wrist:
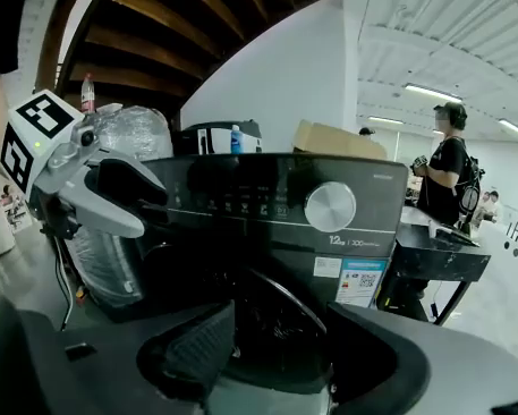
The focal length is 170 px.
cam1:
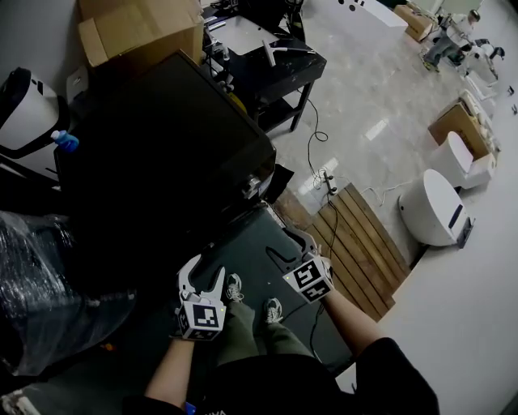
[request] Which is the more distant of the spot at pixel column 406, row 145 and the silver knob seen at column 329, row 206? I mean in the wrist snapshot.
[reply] the spot at pixel column 406, row 145
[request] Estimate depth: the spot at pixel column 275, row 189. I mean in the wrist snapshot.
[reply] roughly 9.1 in
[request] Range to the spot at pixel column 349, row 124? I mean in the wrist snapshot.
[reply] roughly 62.9 in
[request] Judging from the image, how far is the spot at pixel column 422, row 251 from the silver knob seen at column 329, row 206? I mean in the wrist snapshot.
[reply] roughly 24.9 in
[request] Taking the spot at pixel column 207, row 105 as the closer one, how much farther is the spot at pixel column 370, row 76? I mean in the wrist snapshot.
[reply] roughly 30.8 in
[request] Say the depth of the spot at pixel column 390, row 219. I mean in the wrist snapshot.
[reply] roughly 7.6 in
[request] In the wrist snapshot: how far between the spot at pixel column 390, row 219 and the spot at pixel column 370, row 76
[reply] roughly 150.8 in
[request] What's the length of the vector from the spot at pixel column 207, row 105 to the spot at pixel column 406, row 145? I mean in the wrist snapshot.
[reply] roughly 233.2 in
